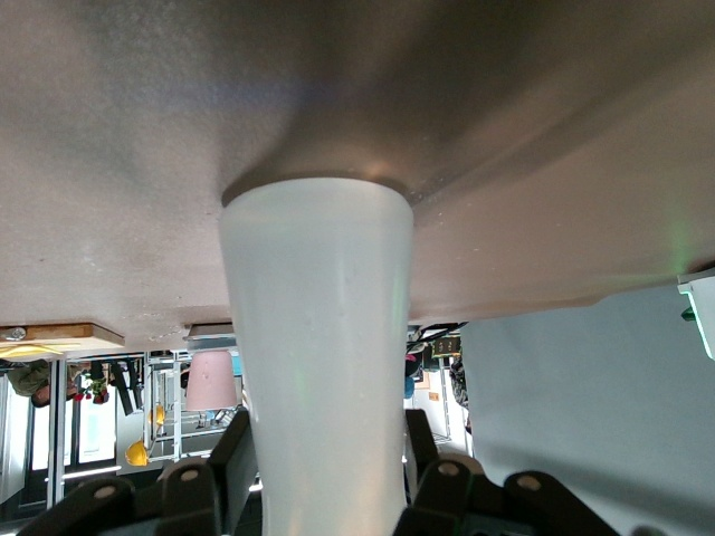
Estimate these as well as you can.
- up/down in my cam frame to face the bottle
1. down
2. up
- 2
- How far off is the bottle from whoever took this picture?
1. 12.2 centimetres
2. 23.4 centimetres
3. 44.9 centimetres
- 1
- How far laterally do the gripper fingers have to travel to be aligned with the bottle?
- Left 0.1 centimetres.
